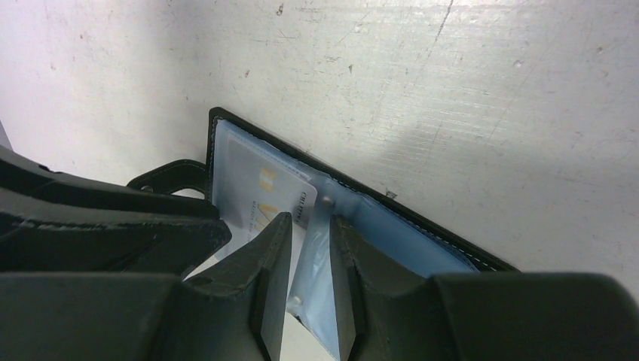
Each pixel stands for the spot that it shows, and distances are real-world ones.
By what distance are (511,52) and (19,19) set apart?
369 mm

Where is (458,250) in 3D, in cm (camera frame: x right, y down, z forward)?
(5.3, 2.7, 12.3)

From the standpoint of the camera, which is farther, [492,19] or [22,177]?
[22,177]

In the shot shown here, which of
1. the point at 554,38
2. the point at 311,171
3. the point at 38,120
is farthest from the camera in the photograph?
the point at 38,120

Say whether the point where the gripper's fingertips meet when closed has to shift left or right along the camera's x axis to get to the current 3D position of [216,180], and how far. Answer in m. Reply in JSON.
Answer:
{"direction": "left", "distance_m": 0.054}

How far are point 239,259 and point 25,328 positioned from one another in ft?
0.198

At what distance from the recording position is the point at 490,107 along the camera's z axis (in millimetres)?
101

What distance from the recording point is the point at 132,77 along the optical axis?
208 mm

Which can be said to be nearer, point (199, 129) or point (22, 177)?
point (22, 177)

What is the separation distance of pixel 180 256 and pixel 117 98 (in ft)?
0.460

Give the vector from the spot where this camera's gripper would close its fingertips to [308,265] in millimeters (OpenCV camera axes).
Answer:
(-1, 24, 12)

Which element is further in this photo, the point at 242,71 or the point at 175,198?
the point at 175,198

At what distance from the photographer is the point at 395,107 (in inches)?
4.64

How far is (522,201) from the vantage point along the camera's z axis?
0.105m

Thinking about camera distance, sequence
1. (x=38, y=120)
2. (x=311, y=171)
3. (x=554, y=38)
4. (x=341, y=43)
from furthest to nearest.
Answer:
(x=38, y=120) > (x=311, y=171) > (x=341, y=43) > (x=554, y=38)

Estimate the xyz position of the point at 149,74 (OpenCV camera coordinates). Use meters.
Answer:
(-0.101, -0.064, 0.197)

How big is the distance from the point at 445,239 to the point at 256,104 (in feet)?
0.336

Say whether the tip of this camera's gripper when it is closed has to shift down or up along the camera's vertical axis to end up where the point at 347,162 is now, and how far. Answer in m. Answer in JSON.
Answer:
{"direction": "up", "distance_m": 0.025}

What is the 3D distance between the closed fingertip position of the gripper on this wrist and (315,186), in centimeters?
1.7

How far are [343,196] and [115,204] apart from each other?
0.362ft

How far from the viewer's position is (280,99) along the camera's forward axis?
0.146 metres

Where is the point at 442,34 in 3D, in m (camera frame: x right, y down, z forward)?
(0.039, -0.045, 0.101)

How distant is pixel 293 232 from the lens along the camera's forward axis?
15.9 cm

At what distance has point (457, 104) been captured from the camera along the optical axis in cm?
10.6

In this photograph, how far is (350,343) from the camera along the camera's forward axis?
0.081m

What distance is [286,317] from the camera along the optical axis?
0.680 feet
